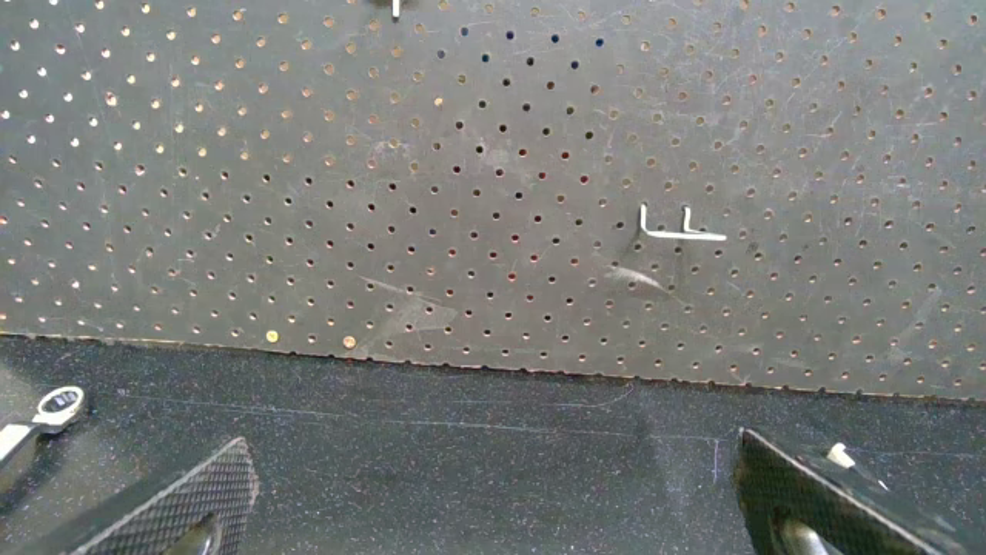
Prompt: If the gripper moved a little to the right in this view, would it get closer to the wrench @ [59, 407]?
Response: no

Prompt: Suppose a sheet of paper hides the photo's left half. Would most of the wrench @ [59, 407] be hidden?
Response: yes

